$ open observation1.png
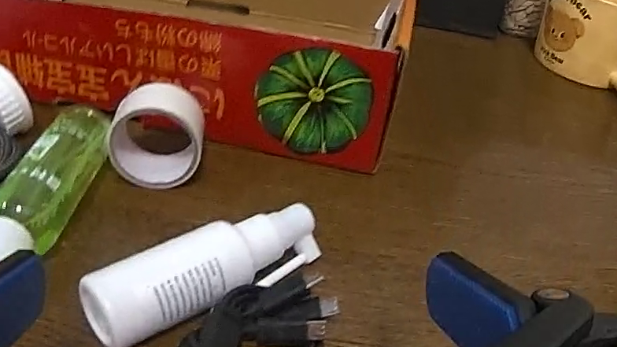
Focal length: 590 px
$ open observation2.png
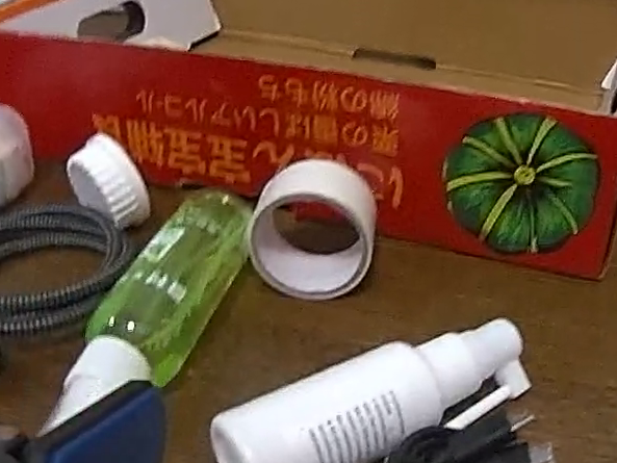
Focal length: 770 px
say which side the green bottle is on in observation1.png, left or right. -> left
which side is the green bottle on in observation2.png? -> left
